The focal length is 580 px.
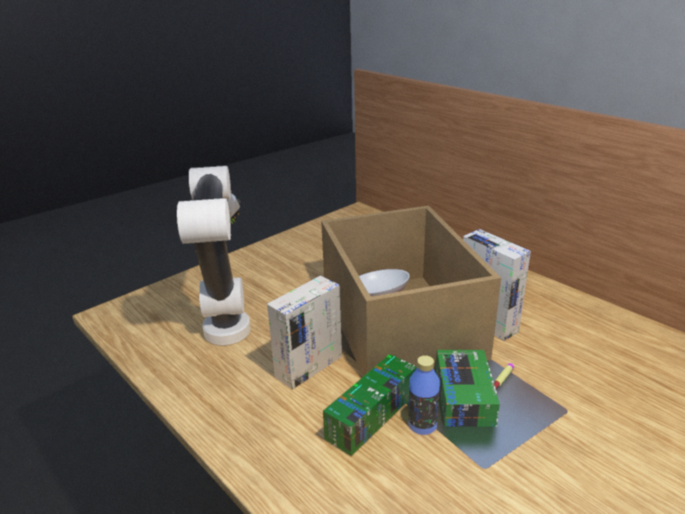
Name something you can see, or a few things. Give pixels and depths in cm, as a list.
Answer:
- marker (503,375): 127.7 cm
- box (367,404): 112.0 cm
- bottle (424,397): 110.5 cm

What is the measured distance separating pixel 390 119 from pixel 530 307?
0.768 metres

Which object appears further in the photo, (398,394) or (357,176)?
(357,176)

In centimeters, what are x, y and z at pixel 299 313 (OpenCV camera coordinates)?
(-9.0, 11.6, 121.1)

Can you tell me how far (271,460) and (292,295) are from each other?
13.10 inches

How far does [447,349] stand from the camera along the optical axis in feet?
4.254

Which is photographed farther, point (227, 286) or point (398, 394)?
point (227, 286)

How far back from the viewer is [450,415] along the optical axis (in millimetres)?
1153

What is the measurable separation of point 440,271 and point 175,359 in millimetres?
703

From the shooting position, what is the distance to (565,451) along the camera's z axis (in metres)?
1.105

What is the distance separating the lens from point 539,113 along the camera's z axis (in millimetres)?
1502

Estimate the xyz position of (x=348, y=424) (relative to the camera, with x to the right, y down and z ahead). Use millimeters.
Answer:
(12, 309, 1076)

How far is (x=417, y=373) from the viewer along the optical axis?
3.624ft

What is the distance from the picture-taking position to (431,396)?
3.629ft

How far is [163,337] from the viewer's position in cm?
146.2

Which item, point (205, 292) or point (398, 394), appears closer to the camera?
point (398, 394)

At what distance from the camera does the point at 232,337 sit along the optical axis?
141.6 cm

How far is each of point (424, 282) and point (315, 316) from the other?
0.493 m
